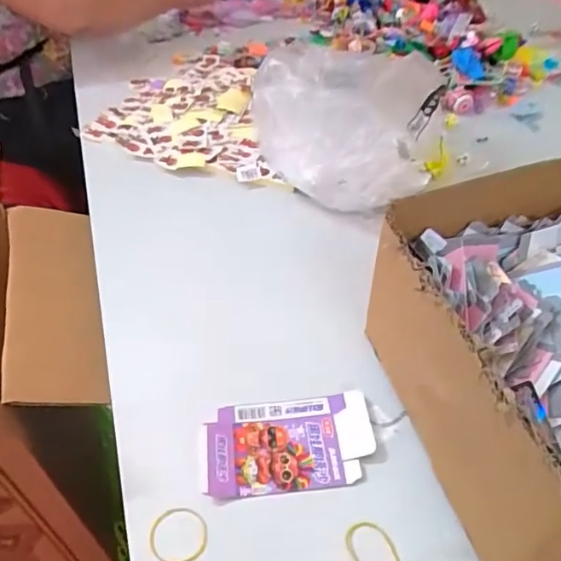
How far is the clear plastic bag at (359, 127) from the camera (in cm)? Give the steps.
Opposite edges: (253, 122), (442, 122)
Real size ≈ 25.3 cm
Apparent size = 442 - 253 = 189 px
Focal length ≈ 530 px
Distance = focal length · real size / apparent size = 530 · 25.3 / 189 = 70.9 cm
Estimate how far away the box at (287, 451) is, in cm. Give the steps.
Opposite edges: (199, 457), (374, 435)
Real size ≈ 15.3 cm
Apparent size = √((374 - 199)² + (457 - 435)²) = 176 px
Distance = focal length · real size / apparent size = 530 · 15.3 / 176 = 46.1 cm
